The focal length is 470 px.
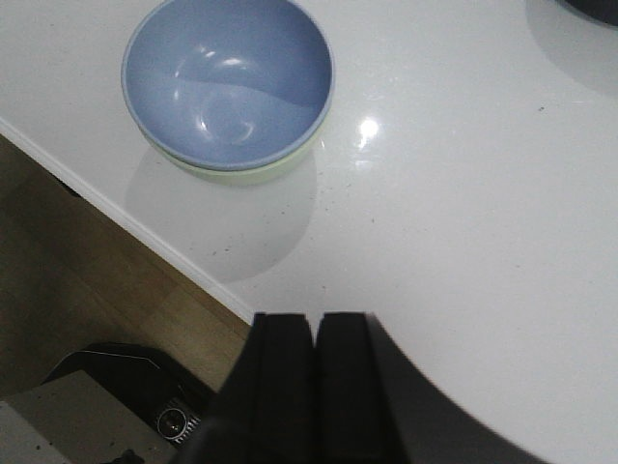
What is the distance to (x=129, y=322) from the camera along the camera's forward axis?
1105 millimetres

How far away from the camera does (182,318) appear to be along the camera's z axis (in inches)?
43.54

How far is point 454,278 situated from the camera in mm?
333

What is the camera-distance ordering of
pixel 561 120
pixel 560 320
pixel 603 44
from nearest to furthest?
pixel 560 320 < pixel 561 120 < pixel 603 44

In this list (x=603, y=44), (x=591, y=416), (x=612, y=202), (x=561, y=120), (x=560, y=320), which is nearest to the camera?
(x=591, y=416)

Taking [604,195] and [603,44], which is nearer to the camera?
[604,195]

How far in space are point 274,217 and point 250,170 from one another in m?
0.062

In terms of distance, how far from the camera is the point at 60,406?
2.429 feet

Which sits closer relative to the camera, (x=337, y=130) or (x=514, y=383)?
(x=514, y=383)

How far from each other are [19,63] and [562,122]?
443 millimetres

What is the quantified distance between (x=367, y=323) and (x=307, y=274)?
22.7 cm

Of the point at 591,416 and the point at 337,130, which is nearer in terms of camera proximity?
the point at 591,416

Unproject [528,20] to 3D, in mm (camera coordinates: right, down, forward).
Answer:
(194, -174, 418)

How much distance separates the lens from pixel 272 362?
0.092 metres

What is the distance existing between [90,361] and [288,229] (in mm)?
797

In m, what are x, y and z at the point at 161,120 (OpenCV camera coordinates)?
(-0.098, -0.068, 0.326)

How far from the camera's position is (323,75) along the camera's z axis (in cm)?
32.2

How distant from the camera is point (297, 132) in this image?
0.338m

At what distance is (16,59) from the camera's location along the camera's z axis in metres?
0.398

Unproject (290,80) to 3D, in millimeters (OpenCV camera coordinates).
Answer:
(-12, -104, 353)

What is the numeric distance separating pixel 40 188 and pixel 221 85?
3.478ft

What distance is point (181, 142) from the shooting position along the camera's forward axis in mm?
332

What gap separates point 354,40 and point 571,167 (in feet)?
0.660
